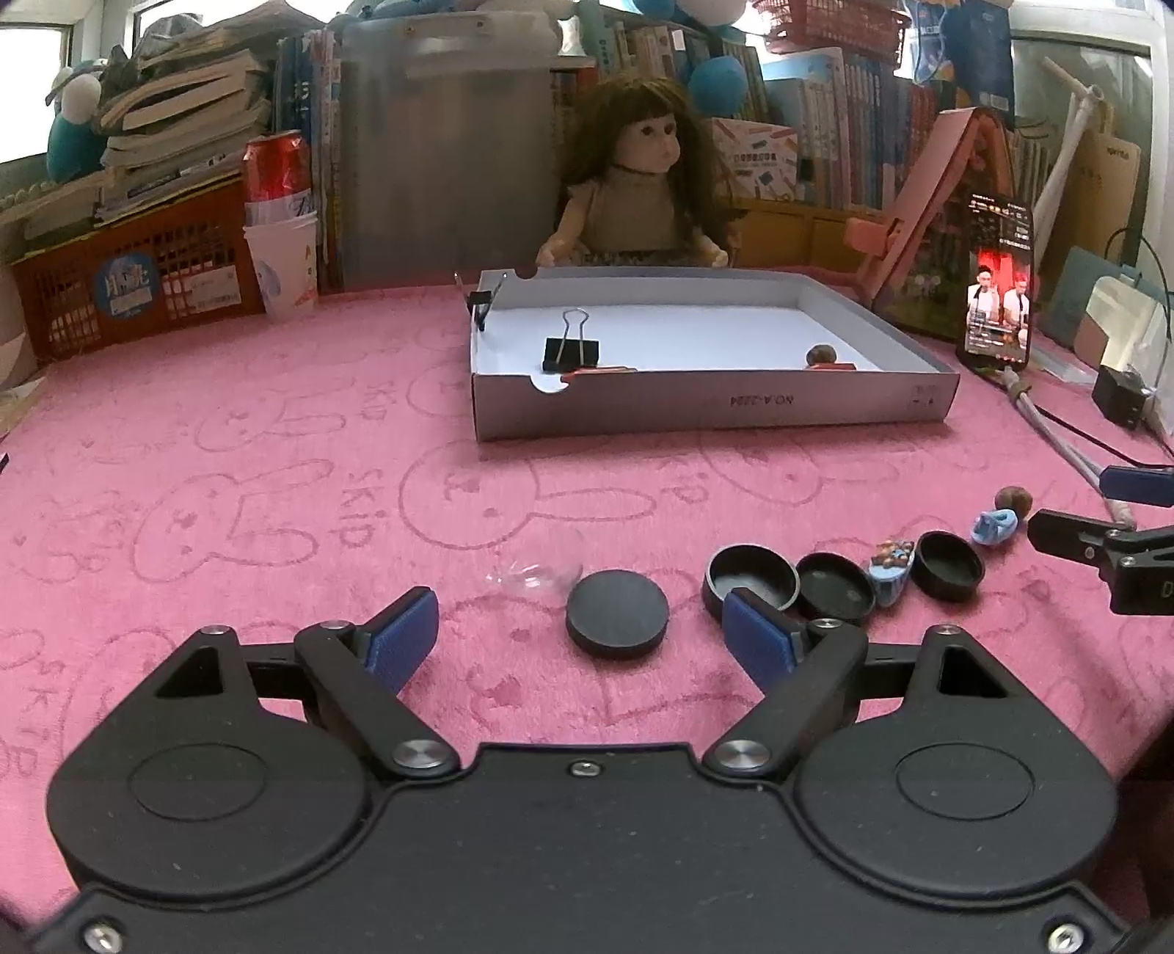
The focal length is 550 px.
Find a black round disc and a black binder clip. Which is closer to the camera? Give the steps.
Black round disc: at (617, 614), depth ≈ 16.8 cm
Black binder clip: at (564, 356), depth ≈ 33.5 cm
Comparison: 16.8 < 33.5
Answer: black round disc
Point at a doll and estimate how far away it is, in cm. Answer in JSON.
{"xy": [642, 170], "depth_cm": 45.9}
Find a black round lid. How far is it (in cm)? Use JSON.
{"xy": [947, 568], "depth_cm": 19.0}
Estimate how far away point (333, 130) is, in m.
0.442
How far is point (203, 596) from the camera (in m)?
0.170
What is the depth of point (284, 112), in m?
0.409
